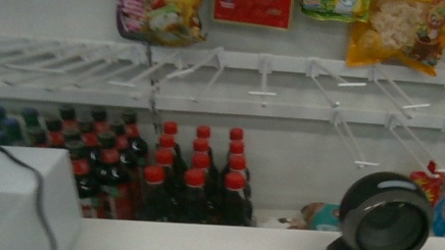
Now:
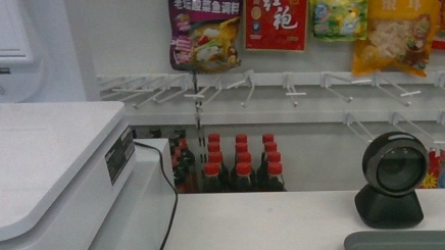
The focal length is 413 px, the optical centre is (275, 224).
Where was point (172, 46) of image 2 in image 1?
[120, 7]
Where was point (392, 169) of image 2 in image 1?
[380, 222]
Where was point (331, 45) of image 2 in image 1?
[322, 24]
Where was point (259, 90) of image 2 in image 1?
[230, 72]
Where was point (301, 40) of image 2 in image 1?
[285, 15]
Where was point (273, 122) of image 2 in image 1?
[244, 114]
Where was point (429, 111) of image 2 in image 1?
[434, 117]
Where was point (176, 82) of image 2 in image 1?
[124, 53]
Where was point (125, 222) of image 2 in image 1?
out of view
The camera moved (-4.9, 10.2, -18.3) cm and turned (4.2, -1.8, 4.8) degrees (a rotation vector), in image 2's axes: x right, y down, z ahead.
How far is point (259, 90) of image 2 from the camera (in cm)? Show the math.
In image 1: (230, 72)
Lens distortion: small
With the camera's turn undone = (230, 72) rotated by (-4.2, 1.8, -4.8) degrees = (233, 110)
Shift in x = 233 - 259 = -26 px
Pixels from centre = 233 - 275 = -42 px
Depth = (focal length * move right - pixels from centre * move ahead) / shift = (413 * (-4.9) - (-42) * (-18.3)) / (-26) = (-2023.7 - 768.6) / (-26) = -2792.3 / (-26) = 107.4 cm
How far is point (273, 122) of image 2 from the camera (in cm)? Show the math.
In image 1: (244, 114)
Lens distortion: small
With the camera's turn undone = (244, 114) rotated by (-4.2, 1.8, -4.8) degrees = (250, 148)
Shift in y = 148 - 122 = 26 px
Pixels from centre = 148 - 224 = -76 px
Depth = (focal length * move down - pixels from centre * move ahead) / shift = (413 * 10.2 - (-76) * (-18.3)) / 26 = (4212.6 - 1390.8) / 26 = 2821.8 / 26 = 108.5 cm
